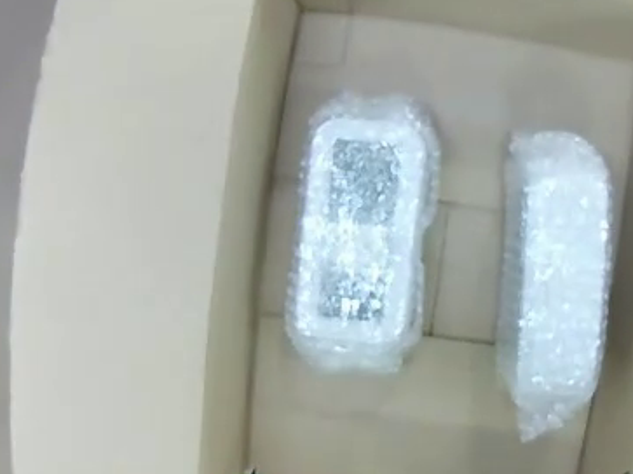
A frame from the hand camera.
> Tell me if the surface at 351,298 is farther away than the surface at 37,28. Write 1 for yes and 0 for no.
0
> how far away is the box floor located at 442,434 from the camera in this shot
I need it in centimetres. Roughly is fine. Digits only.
43
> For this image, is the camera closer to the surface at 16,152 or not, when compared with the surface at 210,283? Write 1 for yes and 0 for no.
0
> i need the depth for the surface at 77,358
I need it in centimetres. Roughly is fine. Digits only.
34
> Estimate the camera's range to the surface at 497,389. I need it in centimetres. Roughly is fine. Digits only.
42
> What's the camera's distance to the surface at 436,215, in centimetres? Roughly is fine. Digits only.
43
